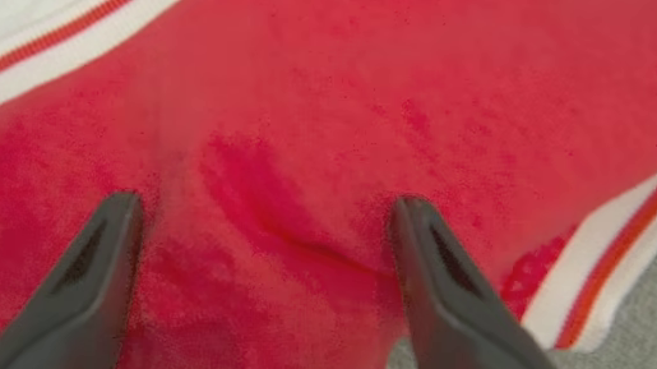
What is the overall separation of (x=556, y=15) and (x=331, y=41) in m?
0.049

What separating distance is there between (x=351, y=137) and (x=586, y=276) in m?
0.056

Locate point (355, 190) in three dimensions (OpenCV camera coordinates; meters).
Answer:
(0.004, 0.001, 0.105)

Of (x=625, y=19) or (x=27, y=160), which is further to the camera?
(x=625, y=19)

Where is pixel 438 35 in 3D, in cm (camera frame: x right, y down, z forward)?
(2.1, -2.9, 12.3)

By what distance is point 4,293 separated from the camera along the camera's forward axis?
0.300 ft

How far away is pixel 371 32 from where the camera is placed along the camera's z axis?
120 mm

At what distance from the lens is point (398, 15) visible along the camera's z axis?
123 millimetres

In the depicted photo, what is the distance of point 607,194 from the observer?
124 millimetres

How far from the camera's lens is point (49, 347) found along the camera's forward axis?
0.231 ft

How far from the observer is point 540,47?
127mm

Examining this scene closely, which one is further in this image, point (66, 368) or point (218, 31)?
point (218, 31)

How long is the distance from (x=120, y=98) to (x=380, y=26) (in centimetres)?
5.1

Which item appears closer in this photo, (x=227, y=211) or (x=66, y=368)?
(x=66, y=368)

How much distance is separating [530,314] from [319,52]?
2.54 inches

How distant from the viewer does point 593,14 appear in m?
0.136

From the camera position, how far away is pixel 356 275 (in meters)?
0.102

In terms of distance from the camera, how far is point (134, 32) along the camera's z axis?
0.118 metres

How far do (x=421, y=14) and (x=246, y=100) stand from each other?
4.1 cm

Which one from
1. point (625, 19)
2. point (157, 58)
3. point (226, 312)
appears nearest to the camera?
point (226, 312)

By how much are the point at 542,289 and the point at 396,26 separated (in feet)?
0.190

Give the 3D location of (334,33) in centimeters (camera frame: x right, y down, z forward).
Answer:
(0.1, -2.8, 11.7)

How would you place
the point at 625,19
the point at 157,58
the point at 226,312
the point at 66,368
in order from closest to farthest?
the point at 66,368 < the point at 226,312 < the point at 157,58 < the point at 625,19
